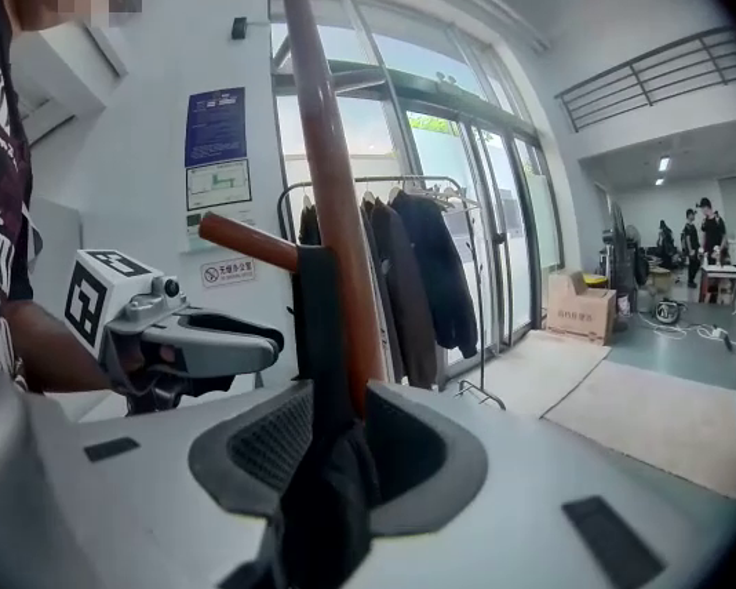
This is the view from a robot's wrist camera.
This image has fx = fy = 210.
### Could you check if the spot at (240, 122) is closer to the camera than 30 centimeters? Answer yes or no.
no

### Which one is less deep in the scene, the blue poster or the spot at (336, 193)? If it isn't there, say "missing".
the spot at (336, 193)

